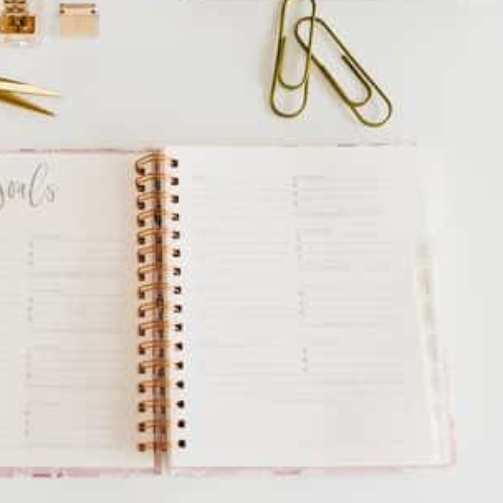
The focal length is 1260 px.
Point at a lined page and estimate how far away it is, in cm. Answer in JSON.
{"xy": [301, 310], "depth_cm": 83.9}
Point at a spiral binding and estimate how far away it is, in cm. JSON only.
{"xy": [159, 305], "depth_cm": 84.2}
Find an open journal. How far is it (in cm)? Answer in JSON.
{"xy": [159, 311], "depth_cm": 84.2}
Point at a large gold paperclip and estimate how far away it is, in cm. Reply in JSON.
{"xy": [282, 60], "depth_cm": 88.4}
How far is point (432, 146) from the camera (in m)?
0.872
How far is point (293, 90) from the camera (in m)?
0.880
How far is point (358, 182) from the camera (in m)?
0.855
